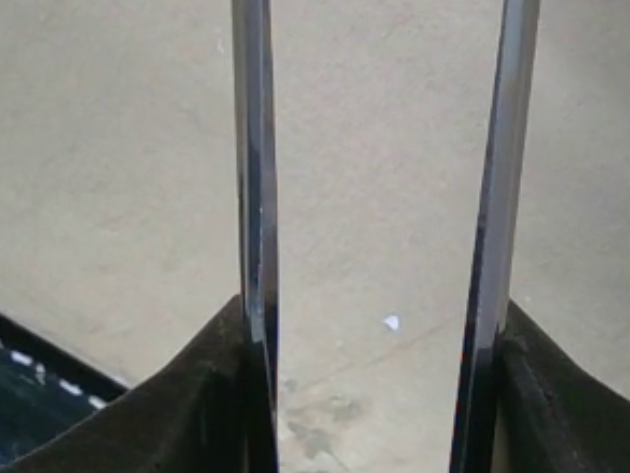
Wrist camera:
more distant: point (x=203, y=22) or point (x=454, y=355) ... Point (x=454, y=355).
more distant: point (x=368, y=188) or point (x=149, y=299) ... Point (x=149, y=299).
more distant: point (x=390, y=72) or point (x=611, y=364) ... Point (x=611, y=364).
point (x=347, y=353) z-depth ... 12.5 inches.
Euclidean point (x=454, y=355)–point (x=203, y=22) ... 5.3 inches.
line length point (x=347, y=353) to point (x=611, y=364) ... 3.4 inches.
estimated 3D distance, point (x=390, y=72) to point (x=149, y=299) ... 4.9 inches.
